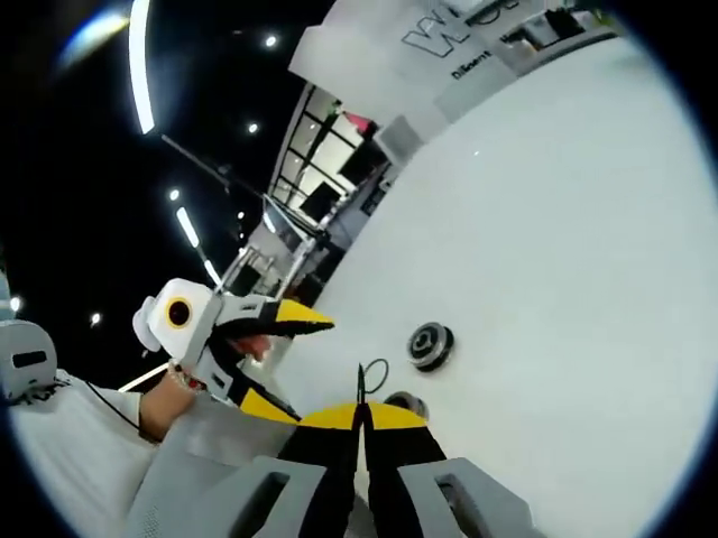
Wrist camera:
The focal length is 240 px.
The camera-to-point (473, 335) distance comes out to 0.18 m.
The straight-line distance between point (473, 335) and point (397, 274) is 0.21 m.
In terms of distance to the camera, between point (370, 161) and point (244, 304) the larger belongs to point (370, 161).
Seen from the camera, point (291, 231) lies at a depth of 0.81 m.
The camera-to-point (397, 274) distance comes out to 0.37 m.
